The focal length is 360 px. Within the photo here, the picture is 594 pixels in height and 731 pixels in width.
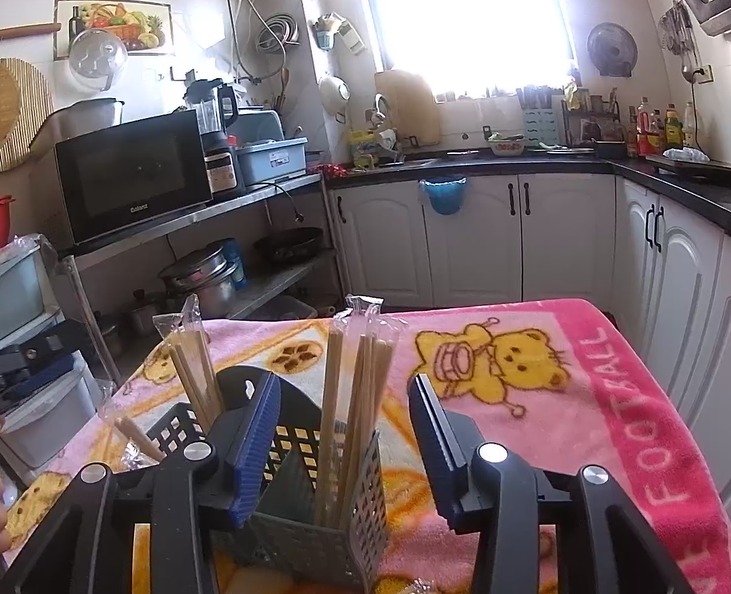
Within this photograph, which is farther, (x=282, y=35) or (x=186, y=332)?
(x=282, y=35)

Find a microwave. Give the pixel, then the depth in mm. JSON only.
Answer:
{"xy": [131, 178], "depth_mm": 706}

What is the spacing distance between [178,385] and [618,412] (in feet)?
1.99

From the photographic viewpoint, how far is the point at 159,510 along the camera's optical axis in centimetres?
5.4

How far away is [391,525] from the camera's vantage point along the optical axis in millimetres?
258

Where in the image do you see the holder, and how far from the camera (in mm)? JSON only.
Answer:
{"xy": [312, 537], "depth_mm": 170}

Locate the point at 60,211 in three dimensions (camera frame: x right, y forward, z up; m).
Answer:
(-0.730, 0.617, 0.207)

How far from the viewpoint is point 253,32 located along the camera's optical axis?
148.9cm

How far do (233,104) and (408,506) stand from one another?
1.25m

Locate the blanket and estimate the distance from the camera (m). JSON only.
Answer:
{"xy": [582, 378], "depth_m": 0.372}

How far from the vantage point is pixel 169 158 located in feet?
2.51

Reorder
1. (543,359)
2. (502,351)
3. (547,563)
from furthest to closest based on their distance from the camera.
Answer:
(502,351)
(543,359)
(547,563)

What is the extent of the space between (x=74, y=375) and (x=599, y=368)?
3.402 ft

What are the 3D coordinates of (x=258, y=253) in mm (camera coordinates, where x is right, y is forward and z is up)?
(-475, 1544, 193)

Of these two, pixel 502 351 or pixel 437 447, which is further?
pixel 502 351

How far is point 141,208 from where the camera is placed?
0.74m

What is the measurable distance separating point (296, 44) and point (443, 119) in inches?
35.52

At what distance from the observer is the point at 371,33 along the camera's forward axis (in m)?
1.71

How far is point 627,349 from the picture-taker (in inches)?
15.48

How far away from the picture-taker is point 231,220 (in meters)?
1.56
